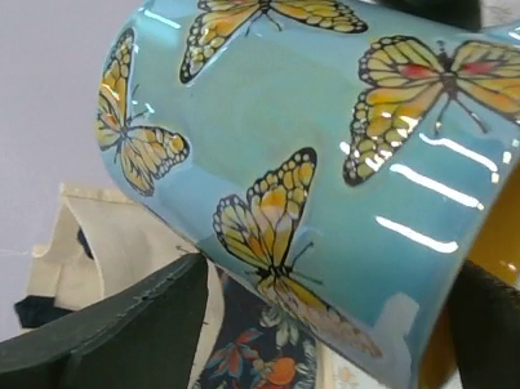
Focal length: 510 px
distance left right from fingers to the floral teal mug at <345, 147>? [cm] right 0.5
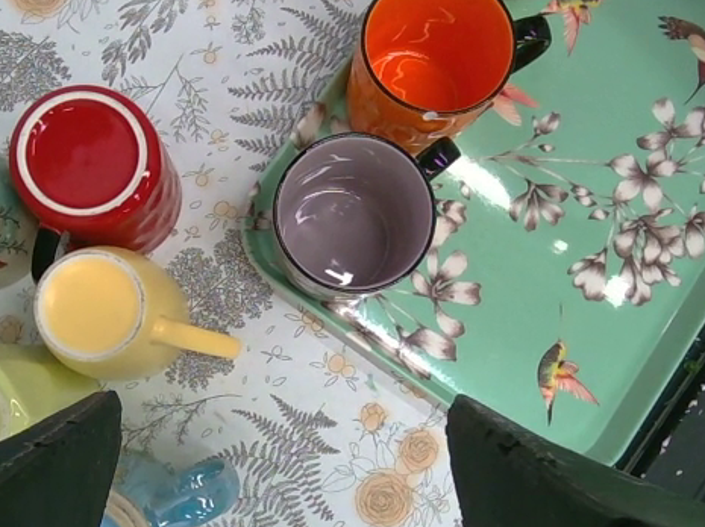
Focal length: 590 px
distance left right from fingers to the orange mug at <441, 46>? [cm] right 10.1
